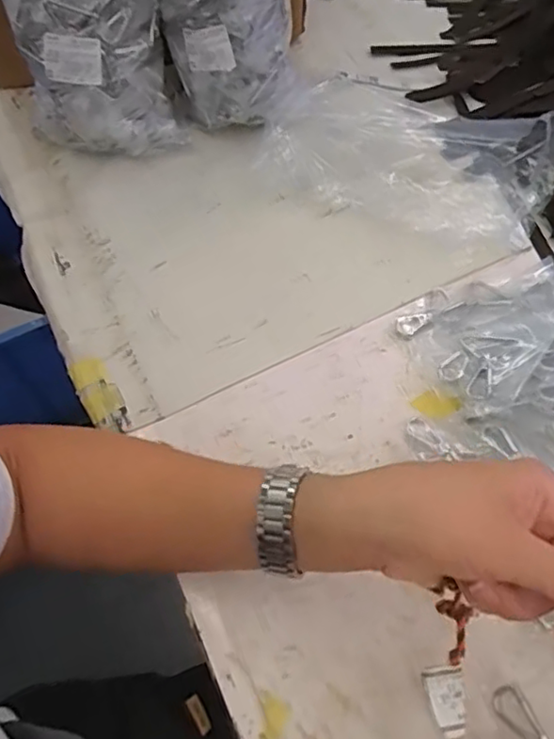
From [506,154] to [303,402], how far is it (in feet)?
1.13

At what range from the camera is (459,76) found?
0.68 metres

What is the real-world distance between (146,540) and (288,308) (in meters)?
0.23

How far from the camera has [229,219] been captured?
59.4 cm

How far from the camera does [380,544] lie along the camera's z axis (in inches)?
13.05

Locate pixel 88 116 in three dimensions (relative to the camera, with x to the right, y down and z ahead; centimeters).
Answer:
(-18.1, -24.3, 58.0)

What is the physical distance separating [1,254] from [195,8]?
3.231 feet

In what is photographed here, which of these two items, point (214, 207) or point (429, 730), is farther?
point (214, 207)

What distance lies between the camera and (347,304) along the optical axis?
1.801 ft

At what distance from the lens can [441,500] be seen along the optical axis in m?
0.32

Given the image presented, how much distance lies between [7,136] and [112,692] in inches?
21.25

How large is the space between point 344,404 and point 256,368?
0.08 metres

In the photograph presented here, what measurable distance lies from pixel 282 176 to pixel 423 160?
0.485 feet

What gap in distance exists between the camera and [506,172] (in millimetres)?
610

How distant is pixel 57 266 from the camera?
0.56m

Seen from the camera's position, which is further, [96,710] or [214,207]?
[214,207]

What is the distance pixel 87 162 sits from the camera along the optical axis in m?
0.62

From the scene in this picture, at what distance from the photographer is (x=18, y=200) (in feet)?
1.98

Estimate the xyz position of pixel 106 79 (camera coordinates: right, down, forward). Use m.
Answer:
(-0.159, -0.270, 0.559)

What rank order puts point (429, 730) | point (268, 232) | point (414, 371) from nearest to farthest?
point (429, 730) < point (414, 371) < point (268, 232)

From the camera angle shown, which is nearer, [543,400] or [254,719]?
[254,719]

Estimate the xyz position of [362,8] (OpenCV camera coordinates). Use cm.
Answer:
(11.2, -47.5, 76.8)

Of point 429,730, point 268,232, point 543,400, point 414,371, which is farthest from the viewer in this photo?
point 268,232
